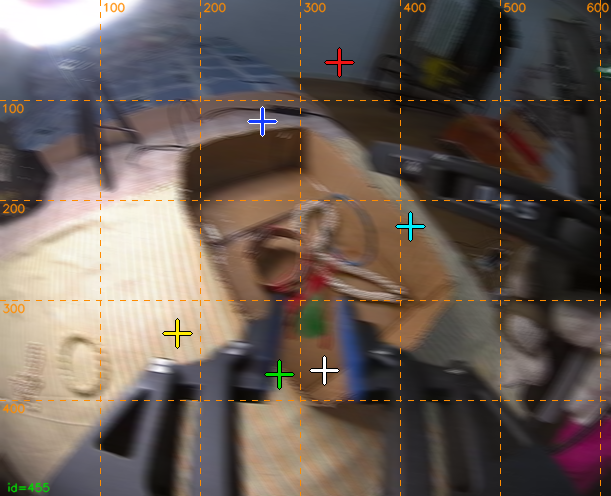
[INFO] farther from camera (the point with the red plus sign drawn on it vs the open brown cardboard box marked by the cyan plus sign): The point with the red plus sign drawn on it.
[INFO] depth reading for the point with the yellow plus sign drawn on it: 18.5 cm.
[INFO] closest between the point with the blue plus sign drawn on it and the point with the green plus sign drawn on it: The point with the green plus sign drawn on it.
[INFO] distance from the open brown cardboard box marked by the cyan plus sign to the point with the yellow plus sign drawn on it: 23.8 cm.
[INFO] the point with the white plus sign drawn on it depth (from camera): 19.3 cm.
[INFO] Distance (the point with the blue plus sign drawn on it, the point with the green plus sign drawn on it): 39.7 cm.
